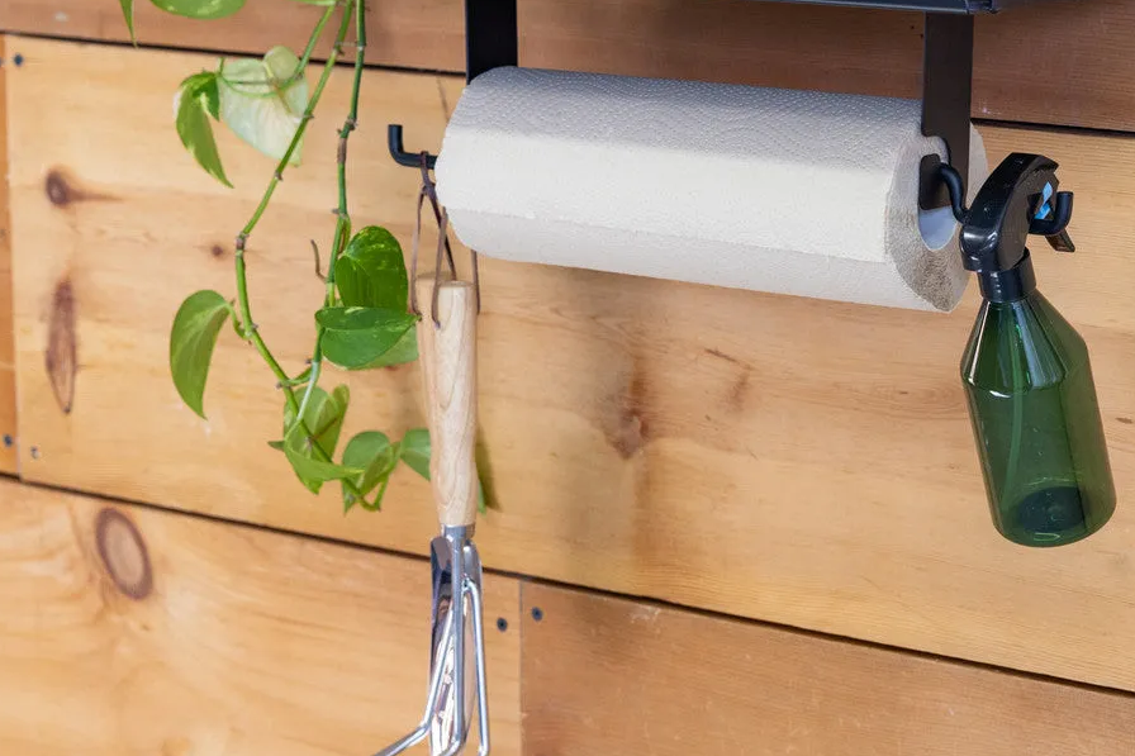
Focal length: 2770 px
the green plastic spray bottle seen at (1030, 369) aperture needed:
0.2 feet
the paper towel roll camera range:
4.4 feet
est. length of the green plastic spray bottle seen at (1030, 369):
0.6 feet
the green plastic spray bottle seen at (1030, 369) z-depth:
4.3 feet
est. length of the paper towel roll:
0.8 feet
